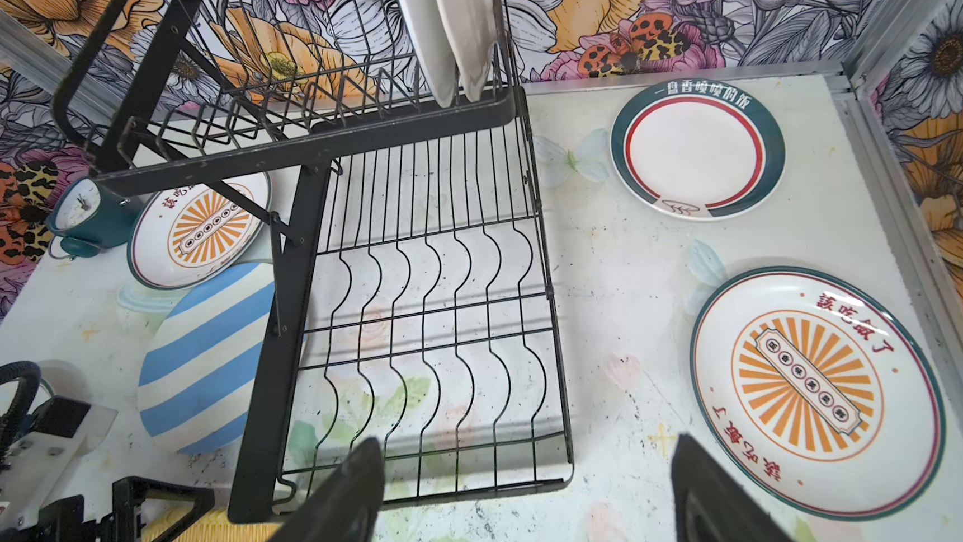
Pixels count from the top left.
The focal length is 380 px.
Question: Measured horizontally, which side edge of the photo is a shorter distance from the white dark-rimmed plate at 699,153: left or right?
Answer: right

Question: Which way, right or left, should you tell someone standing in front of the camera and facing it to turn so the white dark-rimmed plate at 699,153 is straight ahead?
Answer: left

